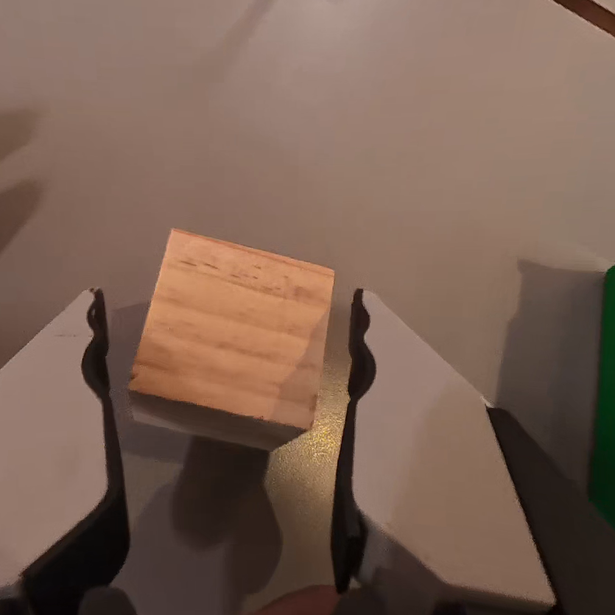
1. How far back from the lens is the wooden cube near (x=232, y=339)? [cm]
13.4 centimeters
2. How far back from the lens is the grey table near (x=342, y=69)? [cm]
26.1 centimeters
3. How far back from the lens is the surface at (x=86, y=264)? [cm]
18.2 centimeters
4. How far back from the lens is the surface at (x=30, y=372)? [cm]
8.9 centimeters
